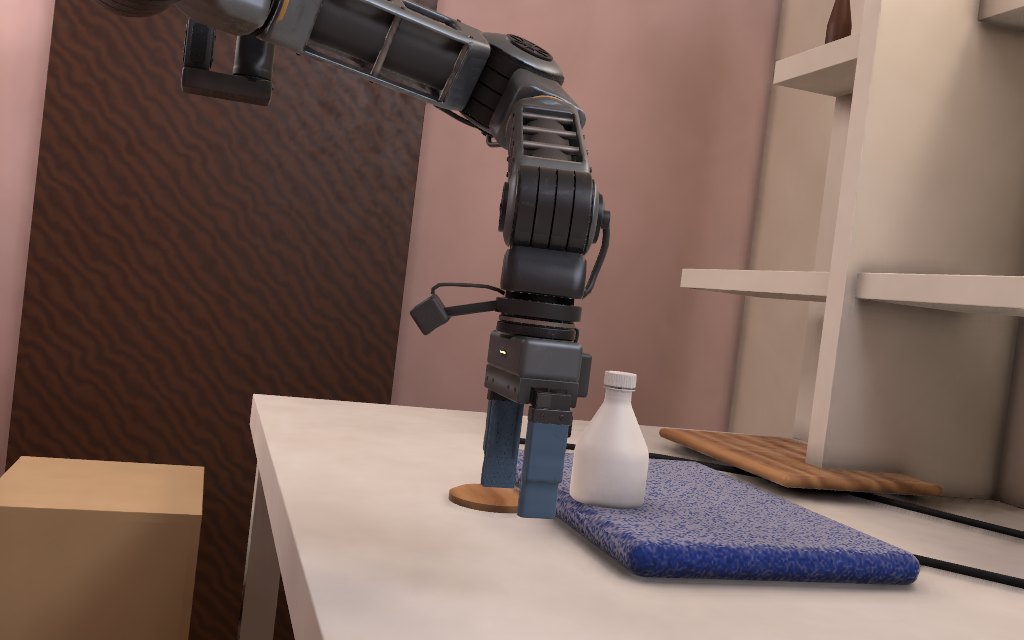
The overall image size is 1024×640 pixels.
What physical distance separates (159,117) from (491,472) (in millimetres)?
1765

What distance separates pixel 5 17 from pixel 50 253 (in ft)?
1.83

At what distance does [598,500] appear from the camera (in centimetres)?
101.0

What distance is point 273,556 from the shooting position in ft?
5.83

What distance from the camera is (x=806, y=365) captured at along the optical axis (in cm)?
215.1

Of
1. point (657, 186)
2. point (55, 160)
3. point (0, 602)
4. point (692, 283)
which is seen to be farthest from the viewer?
point (657, 186)

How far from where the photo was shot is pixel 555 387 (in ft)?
2.44

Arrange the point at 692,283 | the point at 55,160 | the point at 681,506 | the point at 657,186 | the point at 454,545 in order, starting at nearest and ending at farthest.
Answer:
1. the point at 454,545
2. the point at 681,506
3. the point at 692,283
4. the point at 55,160
5. the point at 657,186

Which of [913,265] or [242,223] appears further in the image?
[242,223]

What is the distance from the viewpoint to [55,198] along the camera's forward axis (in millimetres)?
2228

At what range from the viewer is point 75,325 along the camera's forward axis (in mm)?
2257

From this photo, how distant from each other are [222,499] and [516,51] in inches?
65.99

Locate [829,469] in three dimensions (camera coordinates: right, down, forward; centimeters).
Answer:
(49.0, 23.1, 150.3)

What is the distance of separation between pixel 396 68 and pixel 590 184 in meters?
0.36

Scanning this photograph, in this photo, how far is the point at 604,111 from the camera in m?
2.69

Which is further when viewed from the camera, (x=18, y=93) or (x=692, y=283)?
(x=18, y=93)

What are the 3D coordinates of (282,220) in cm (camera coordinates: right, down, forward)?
(-56.0, -24.3, 237.8)

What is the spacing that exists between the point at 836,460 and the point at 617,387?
0.64 m

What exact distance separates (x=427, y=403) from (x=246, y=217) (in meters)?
0.67

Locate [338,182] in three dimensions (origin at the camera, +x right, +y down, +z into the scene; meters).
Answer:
(-0.429, -0.340, 2.412)

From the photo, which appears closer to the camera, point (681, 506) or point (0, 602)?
point (681, 506)

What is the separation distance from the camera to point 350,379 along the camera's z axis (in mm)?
2450

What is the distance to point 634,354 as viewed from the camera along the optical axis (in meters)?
2.76
